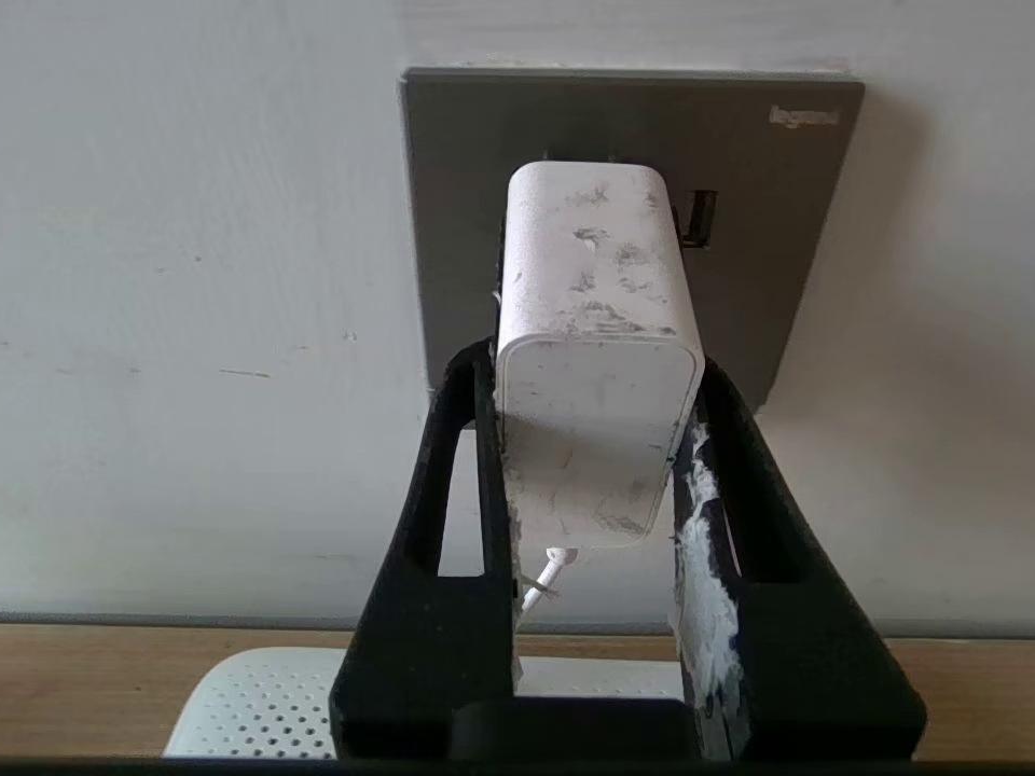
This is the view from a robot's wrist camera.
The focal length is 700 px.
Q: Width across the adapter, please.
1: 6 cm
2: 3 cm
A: 2
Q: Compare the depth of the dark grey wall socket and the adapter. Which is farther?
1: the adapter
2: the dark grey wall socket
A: 2
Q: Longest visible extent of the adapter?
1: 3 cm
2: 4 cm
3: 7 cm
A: 3
